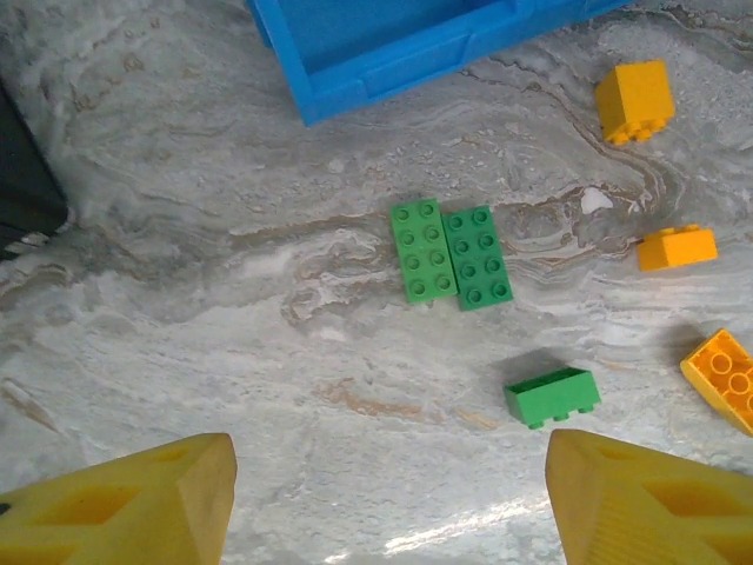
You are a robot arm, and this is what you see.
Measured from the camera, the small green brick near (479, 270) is 12 inches away.
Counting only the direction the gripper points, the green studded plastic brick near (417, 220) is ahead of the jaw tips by 9 inches.
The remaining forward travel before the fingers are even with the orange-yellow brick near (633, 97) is 10 inches.
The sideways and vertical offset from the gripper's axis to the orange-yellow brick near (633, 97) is 6 inches to the right and 2 inches up.
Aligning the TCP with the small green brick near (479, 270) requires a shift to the right.
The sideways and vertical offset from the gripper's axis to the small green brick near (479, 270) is 2 inches to the right and 2 inches down.
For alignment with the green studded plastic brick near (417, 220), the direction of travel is right.
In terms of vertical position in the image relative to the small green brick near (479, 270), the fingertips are further down.
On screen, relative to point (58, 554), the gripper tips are higher.
